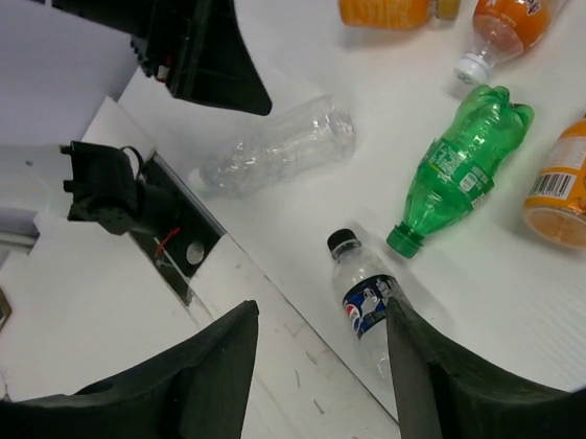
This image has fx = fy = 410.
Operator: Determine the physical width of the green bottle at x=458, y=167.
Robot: The green bottle at x=458, y=167: about 6.0 centimeters.
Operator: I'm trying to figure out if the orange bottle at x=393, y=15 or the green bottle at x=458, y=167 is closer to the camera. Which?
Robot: I'd say the green bottle.
